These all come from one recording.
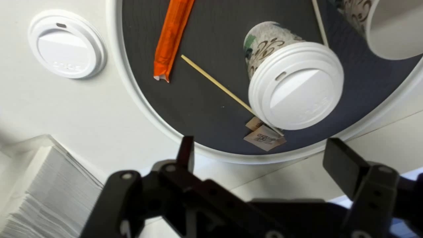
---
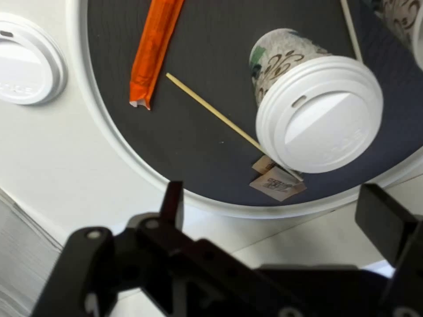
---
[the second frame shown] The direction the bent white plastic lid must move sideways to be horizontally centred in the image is left.
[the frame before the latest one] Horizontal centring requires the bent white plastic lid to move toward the left.
